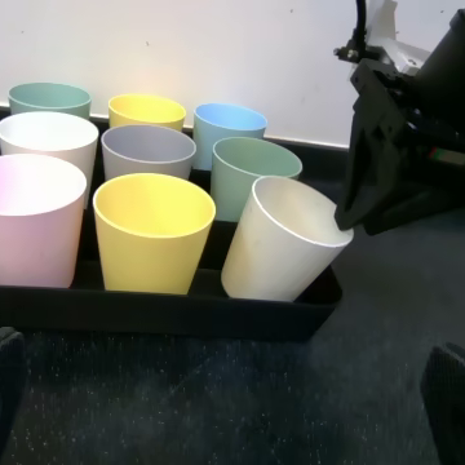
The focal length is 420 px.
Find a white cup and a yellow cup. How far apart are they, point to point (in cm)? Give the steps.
White cup: at (291, 240), depth ≈ 24.9 cm
Yellow cup: at (153, 207), depth ≈ 29.0 cm
Gap across the image ≈ 9.0 cm
Depth gap = 29.0 − 24.9 = 4.1 cm
Straight-line distance = √(gap across the image² + depth gap²) = √(9.0² + 4.1²) = 9.9 cm
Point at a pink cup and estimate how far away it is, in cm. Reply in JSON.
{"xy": [18, 191], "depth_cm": 28.3}
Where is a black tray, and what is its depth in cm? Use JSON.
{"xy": [84, 308], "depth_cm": 26.4}
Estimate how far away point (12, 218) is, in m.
0.231
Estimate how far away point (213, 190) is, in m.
0.353
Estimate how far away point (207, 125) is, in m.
0.398
